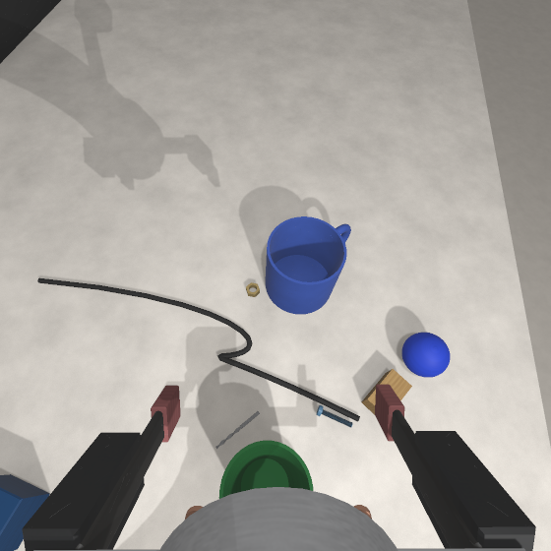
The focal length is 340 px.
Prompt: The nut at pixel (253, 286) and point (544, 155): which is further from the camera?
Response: Comparing how far the nut at pixel (253, 286) and point (544, 155) are from the camera, the farther is point (544, 155).

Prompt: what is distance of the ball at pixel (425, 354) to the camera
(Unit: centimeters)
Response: In this image, the depth of the ball at pixel (425, 354) is roughly 36.9 centimeters.

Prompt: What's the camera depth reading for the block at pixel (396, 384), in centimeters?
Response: The distance between the lens and the block at pixel (396, 384) is 37.5 centimeters.

